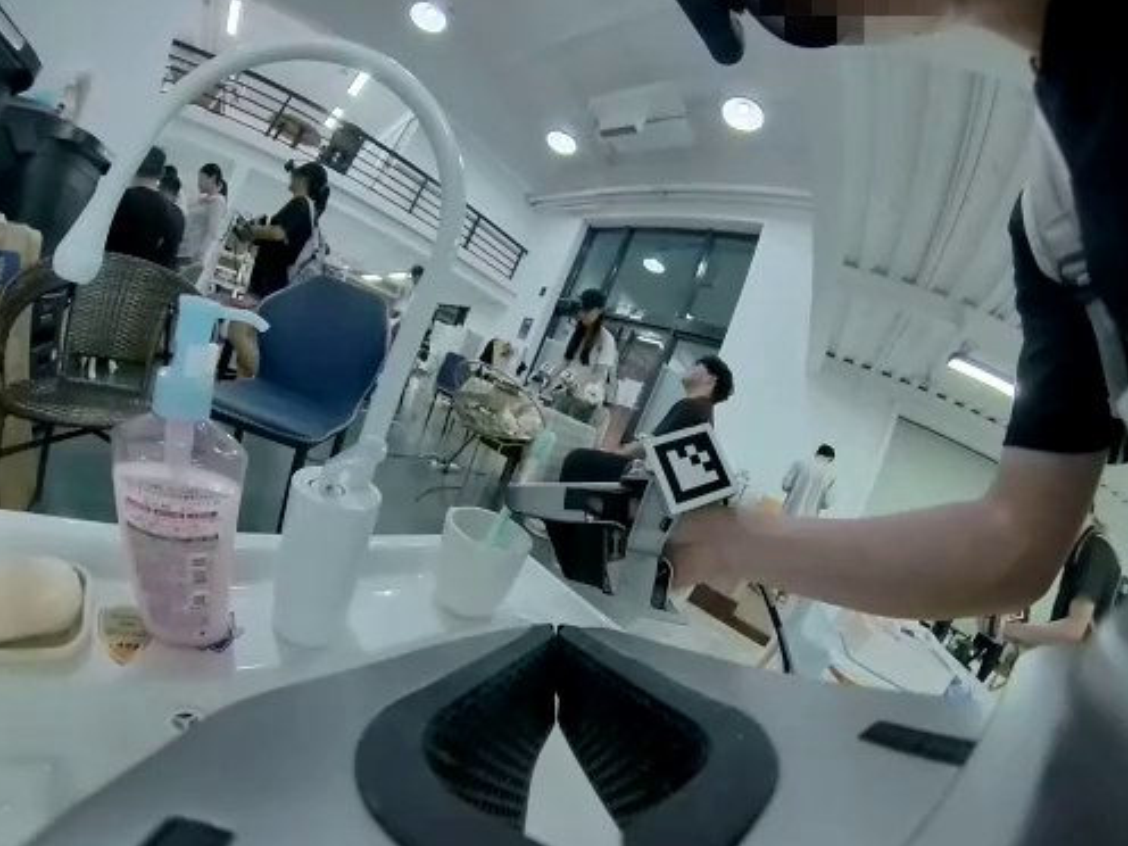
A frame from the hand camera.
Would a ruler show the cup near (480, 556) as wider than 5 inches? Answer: No
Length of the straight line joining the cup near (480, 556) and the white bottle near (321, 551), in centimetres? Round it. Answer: 13 centimetres
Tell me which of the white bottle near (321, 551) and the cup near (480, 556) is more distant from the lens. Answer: The cup
